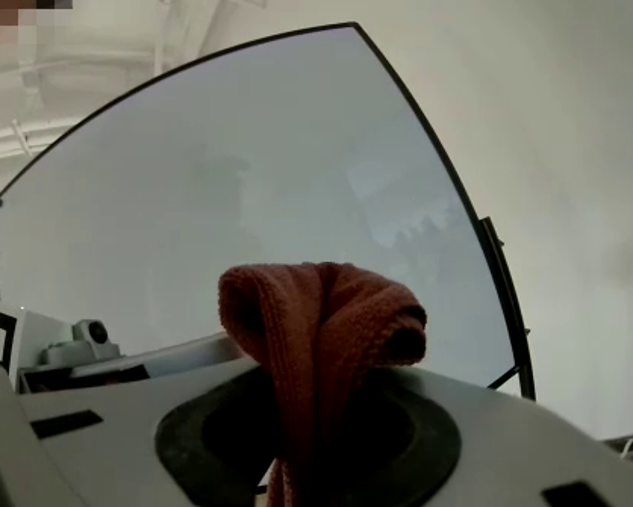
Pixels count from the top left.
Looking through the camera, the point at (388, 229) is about 39 cm away.
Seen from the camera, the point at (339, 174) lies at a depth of 40 cm.
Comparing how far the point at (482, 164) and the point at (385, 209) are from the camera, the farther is the point at (482, 164).
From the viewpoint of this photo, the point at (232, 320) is 9 cm away.
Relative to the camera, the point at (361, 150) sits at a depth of 40 cm.
